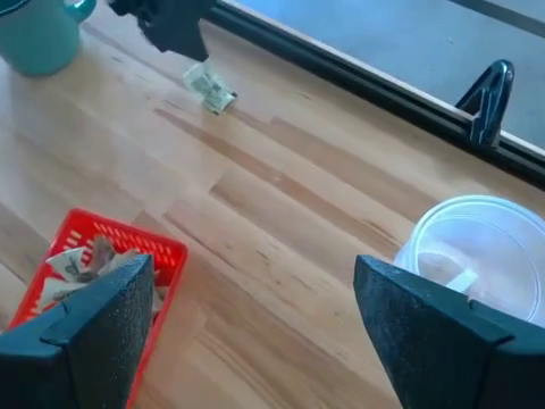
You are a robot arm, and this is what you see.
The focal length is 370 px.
**the black frame rail at pixel (x=529, y=165) less than 30 in from the end effector fingertips**
Yep.

**What lateral offset separates the red basket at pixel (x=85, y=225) from the gripper's fingertips?**
Left: 5.4 in.

**How far away along the pointing direction is the red basket from the gripper fingertips?**
8.2 in.

